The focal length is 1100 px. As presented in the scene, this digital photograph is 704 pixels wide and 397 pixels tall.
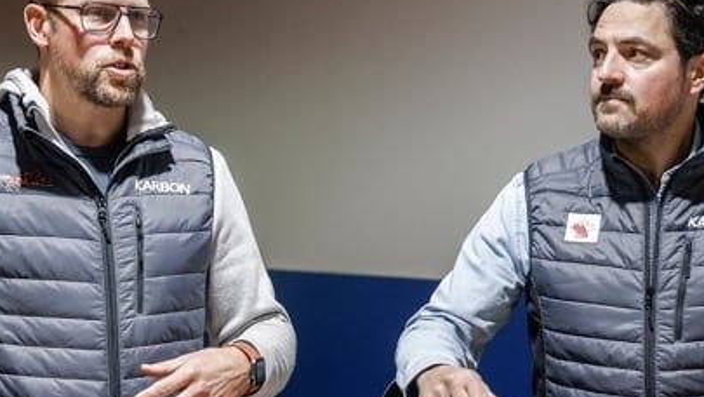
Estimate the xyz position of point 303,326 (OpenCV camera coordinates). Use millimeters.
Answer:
(-153, 401, 3425)

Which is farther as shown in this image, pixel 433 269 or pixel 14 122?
pixel 433 269

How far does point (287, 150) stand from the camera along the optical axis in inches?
137

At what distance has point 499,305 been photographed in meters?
2.03

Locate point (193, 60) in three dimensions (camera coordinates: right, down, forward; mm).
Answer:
(-534, -466, 3694)

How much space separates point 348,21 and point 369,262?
2.36ft

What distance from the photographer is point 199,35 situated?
3.67 m

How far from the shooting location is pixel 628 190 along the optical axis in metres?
1.95

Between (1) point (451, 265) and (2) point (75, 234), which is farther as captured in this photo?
(1) point (451, 265)

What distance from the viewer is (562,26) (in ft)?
9.27

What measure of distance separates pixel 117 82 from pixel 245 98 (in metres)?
1.71

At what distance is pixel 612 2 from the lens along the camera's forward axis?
2.01 m

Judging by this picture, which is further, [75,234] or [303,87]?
[303,87]

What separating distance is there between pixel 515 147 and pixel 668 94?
0.99 m

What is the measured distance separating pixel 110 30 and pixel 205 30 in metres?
1.80

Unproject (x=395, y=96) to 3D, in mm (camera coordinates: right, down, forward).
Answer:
(125, -294, 3187)

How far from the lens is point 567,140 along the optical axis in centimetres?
282

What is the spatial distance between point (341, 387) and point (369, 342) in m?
0.19

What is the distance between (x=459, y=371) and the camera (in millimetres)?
1768

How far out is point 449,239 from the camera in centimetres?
308

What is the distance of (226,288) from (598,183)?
0.70m
